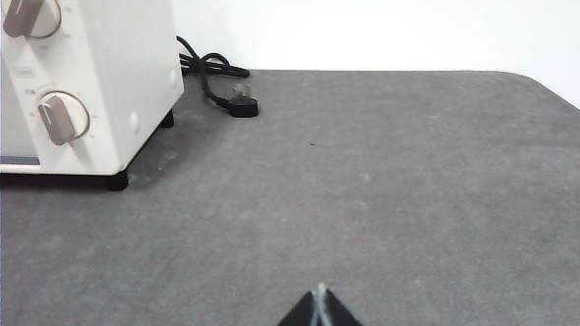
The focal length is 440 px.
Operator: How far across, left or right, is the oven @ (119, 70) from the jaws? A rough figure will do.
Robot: 16cm left or so.
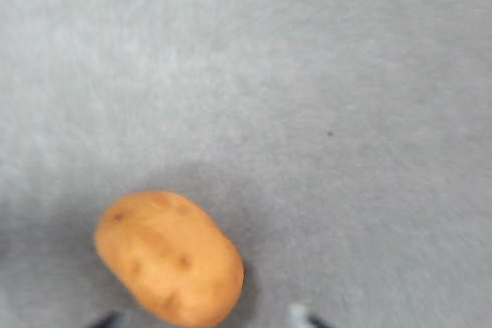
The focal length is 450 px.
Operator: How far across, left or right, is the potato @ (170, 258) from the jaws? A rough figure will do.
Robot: 2cm left or so.
